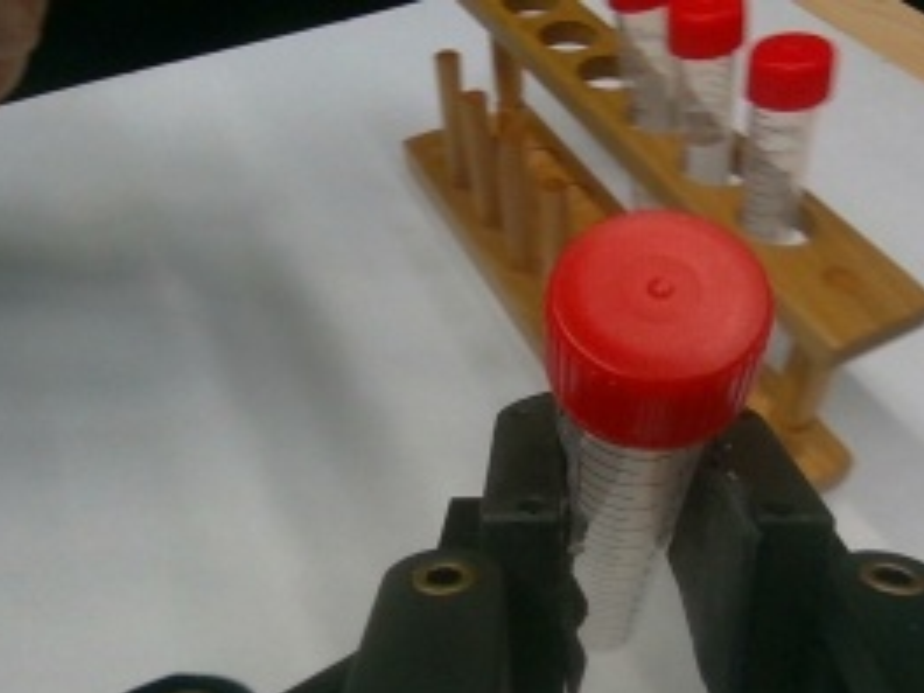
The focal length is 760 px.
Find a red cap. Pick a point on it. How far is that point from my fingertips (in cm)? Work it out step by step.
Where the fingertips would meet: pixel (608, 463), depth ≈ 11.2 cm
Red cap: pixel (659, 288), depth ≈ 5.6 cm
Forward = object depth - fingertip depth = 5.6 - 11.2 = -5.6 cm
Right of the fingertips ≈ -0.1 cm
Down from the fingertips ≈ -1.6 cm
Straight-line distance = √(forward² + right² + down²) = √((-5.6)² + (-0.1)² + (-1.6)²) = 5.8 cm
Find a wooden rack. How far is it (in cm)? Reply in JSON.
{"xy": [516, 194], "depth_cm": 27.7}
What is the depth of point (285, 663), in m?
0.22
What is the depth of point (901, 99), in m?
0.40
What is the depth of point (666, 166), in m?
0.23
